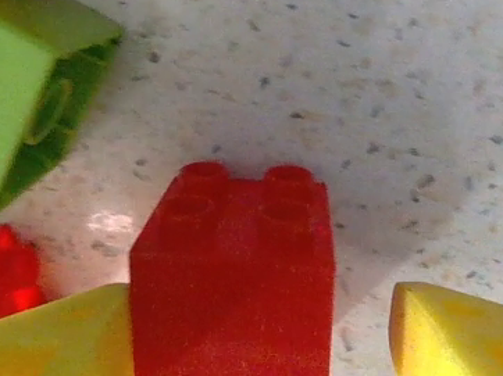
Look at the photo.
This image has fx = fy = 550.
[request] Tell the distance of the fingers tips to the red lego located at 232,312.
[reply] around 0.5 in
